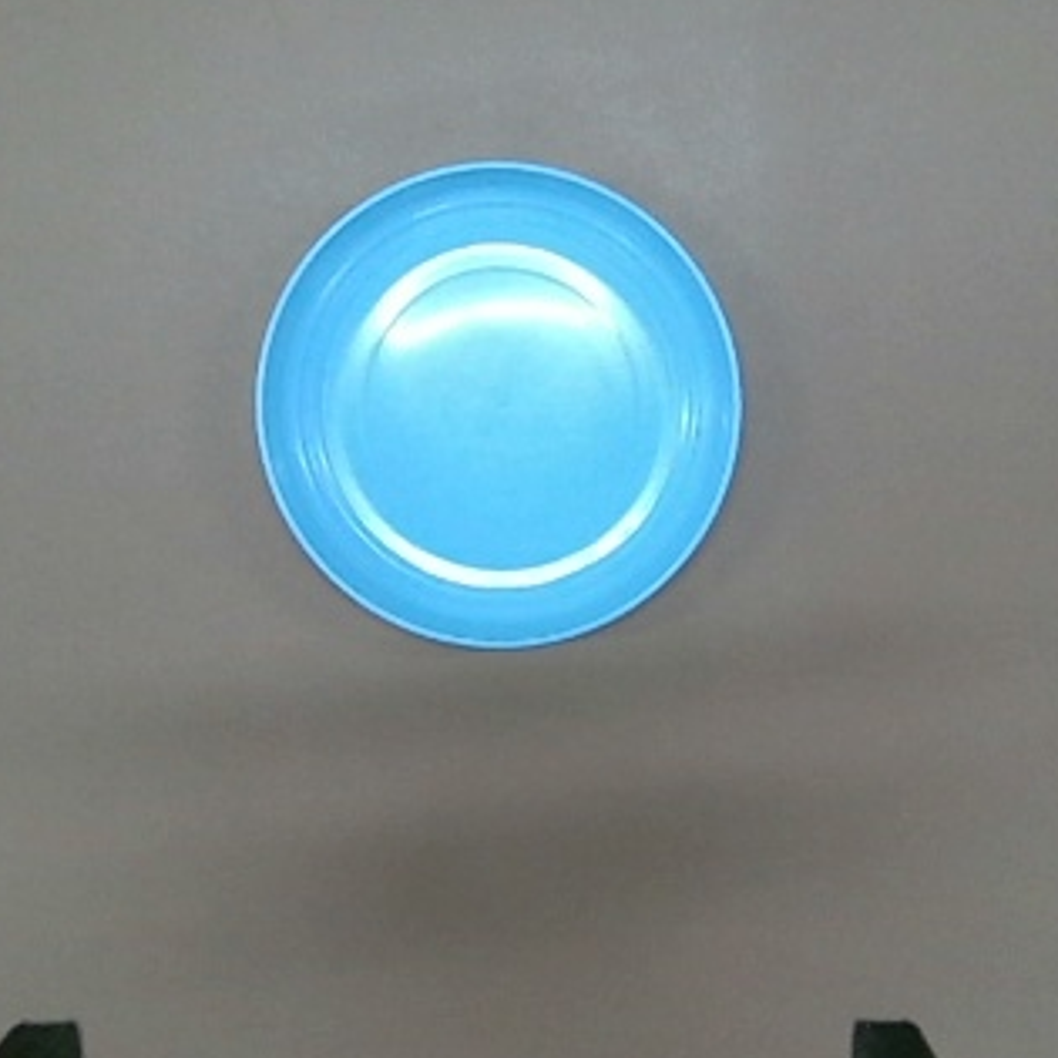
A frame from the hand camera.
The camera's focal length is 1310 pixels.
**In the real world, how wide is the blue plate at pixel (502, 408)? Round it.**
20 cm

